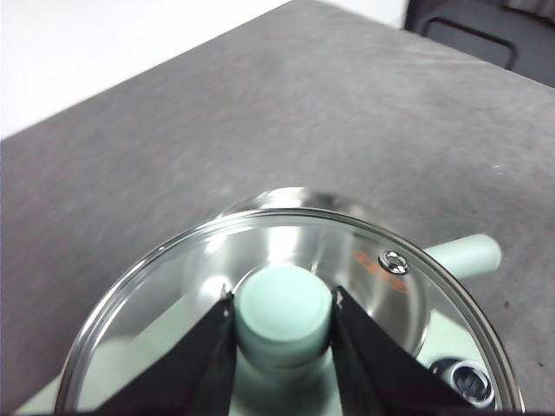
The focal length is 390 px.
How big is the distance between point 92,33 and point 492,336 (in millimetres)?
593

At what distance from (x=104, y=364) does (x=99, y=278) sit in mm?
280

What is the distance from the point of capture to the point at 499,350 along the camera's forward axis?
144mm

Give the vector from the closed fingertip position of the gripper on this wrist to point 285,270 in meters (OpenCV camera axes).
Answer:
(0.000, -0.011, -0.005)

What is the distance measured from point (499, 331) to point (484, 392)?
29.8 centimetres

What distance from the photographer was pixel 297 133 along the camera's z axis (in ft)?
1.86

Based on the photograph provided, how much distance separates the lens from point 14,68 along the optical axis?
482mm

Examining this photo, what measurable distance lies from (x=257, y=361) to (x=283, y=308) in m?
0.02

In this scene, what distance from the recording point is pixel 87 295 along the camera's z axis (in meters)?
0.38

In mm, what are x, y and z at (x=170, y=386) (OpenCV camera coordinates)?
(-21, 33, 74)

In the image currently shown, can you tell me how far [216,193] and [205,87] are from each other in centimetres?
22.4

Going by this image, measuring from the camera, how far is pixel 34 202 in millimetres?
453

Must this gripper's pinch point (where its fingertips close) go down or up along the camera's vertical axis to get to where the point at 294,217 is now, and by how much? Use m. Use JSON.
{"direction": "up", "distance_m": 0.026}

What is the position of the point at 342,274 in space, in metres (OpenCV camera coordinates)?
(0.026, 0.029, 0.172)

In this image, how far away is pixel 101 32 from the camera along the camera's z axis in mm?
549

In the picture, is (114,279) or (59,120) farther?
(59,120)

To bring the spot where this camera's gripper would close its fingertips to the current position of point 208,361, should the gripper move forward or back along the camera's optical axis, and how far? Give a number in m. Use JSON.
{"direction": "back", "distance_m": 0.038}

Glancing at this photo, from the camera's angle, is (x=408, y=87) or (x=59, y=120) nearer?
(x=59, y=120)

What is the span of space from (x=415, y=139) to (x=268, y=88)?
24.2 cm

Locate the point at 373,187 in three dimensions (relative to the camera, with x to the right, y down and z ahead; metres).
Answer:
(0.115, -0.027, 0.508)

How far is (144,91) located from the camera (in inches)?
23.71

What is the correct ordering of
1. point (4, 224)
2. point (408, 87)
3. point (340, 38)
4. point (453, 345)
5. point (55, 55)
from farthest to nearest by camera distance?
point (340, 38) → point (408, 87) → point (55, 55) → point (4, 224) → point (453, 345)

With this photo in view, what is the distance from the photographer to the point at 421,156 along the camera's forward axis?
554 millimetres

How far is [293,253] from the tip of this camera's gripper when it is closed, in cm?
5.6

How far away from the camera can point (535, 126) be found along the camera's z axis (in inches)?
24.27

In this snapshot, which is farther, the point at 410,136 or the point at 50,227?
the point at 410,136

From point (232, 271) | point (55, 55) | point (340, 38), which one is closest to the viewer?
point (232, 271)
